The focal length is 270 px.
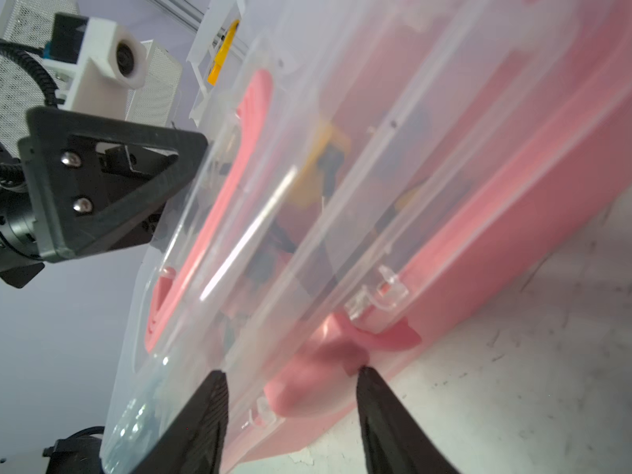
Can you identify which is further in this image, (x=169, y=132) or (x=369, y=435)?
(x=169, y=132)

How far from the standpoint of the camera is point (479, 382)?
0.428 feet

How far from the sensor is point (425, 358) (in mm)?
151

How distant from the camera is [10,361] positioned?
0.50 meters

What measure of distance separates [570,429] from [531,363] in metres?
0.02

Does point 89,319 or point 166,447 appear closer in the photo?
point 166,447

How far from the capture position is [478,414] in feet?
0.42

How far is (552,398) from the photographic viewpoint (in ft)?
0.37

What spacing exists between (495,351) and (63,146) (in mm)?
217

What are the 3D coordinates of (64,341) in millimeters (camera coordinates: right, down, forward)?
(-569, 221, 548)

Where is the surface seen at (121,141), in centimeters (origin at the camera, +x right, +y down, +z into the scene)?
(-9.5, -4.3, 12.0)

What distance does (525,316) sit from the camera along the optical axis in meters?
0.12

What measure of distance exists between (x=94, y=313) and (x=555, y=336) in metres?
0.78

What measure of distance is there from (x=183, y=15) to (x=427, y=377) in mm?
815

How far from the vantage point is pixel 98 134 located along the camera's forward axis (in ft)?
0.38

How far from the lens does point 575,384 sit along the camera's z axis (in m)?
0.11

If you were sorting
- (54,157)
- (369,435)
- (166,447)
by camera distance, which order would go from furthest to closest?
(54,157)
(369,435)
(166,447)
